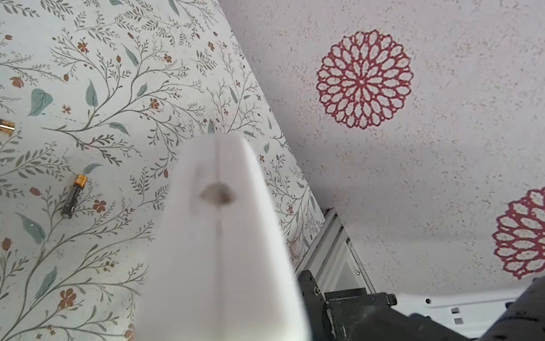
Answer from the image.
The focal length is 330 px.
What depth does the camera see the surface at <361, 117> at? Reply in plain English. Answer: It's roughly 27.4 in from the lens.
How much more distant from the viewpoint is the surface at <167, 132> than the surface at <108, 224>? Reply in plain English. Answer: By about 4.4 in.
Tell me the depth offset from the surface at <48, 224> to the surface at <456, 224>. Reply in plain English. Answer: About 16.5 in further away.
